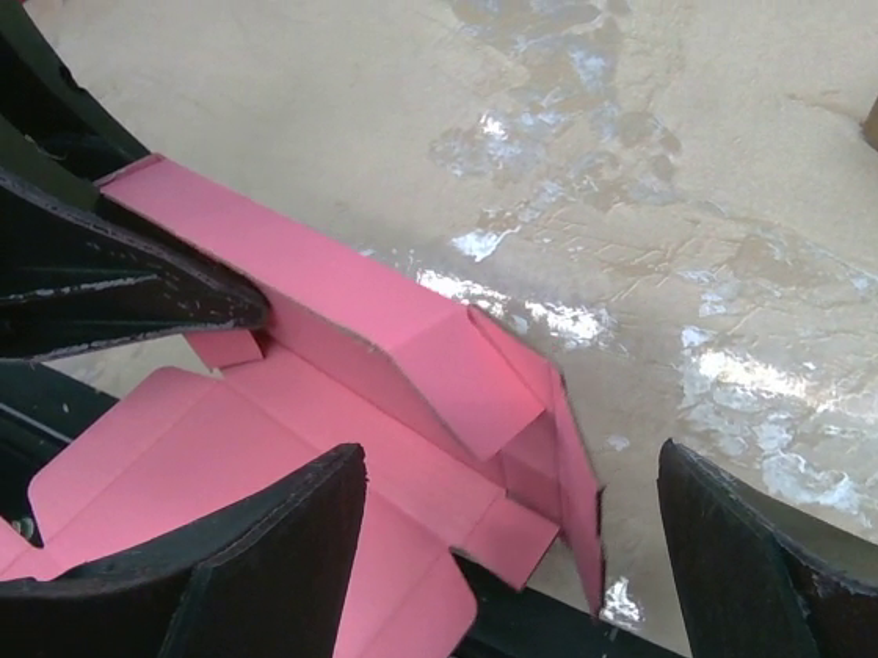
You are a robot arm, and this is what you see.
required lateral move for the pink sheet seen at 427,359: Left.
